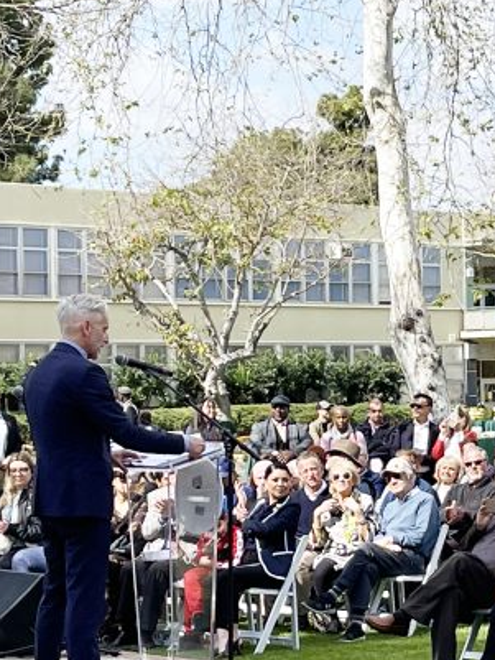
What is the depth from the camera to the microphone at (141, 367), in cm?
1033.6
